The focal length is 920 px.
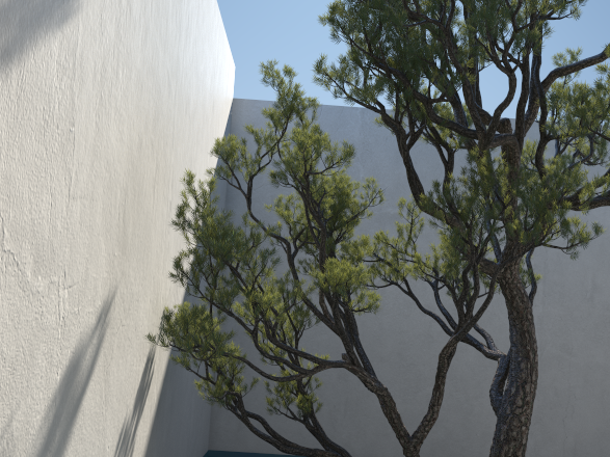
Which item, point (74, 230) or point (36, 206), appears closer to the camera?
point (36, 206)

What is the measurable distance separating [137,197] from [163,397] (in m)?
1.36

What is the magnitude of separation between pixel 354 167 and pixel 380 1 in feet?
12.6

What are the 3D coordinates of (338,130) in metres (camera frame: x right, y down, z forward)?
(0.26, -0.77, 7.31)

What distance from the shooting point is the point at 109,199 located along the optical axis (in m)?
3.20

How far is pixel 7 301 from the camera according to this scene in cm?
218

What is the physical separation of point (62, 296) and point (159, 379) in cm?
190

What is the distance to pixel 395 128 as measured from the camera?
13.5 ft

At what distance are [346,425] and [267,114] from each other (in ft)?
11.0

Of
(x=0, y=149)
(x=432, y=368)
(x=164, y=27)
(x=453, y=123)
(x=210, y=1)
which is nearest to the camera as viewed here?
(x=0, y=149)

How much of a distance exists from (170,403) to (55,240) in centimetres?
252

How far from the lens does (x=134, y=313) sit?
3747 mm

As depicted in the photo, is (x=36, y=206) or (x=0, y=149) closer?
(x=0, y=149)

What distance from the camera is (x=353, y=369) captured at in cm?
388

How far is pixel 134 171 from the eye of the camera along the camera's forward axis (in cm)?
360

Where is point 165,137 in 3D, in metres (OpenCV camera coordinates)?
(-0.64, -0.41, 4.28)

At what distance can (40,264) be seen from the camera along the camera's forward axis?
2422 mm

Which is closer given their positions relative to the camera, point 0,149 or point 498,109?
point 0,149

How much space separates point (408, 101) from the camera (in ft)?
12.1

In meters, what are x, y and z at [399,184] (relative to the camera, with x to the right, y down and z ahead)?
(0.74, -0.34, 7.26)

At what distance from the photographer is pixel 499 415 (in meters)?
4.14

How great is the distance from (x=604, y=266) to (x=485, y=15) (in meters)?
4.44

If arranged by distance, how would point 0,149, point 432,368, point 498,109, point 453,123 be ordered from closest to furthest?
1. point 0,149
2. point 498,109
3. point 453,123
4. point 432,368
